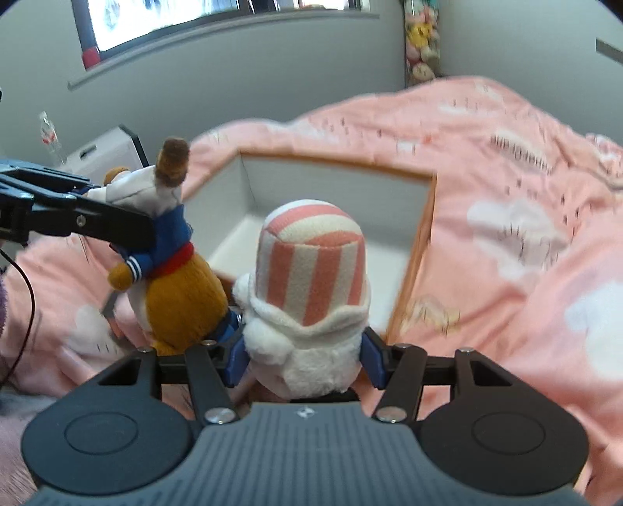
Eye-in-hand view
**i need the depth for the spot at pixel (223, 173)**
Approximately 41.6 centimeters.

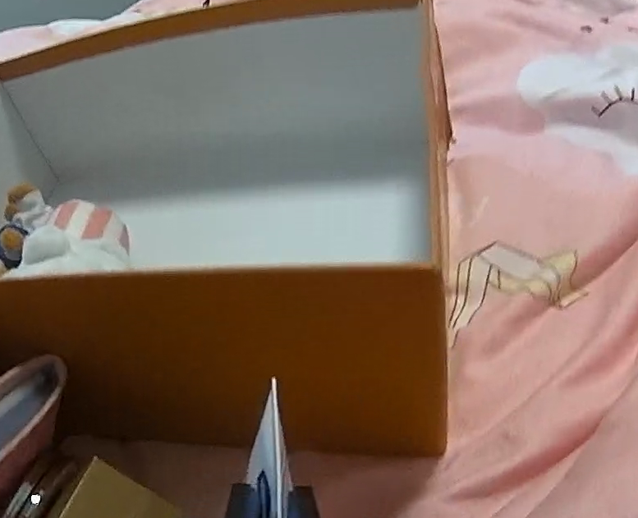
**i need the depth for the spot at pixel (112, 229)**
Approximately 31.7 centimeters.

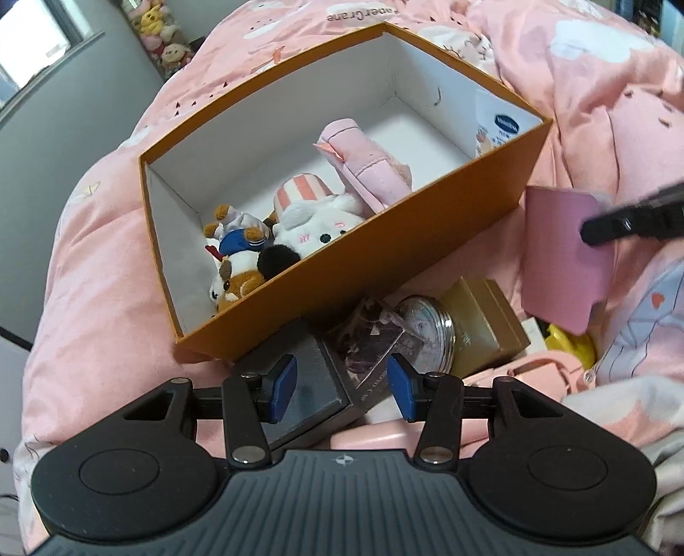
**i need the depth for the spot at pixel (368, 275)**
Approximately 22.3 centimeters.

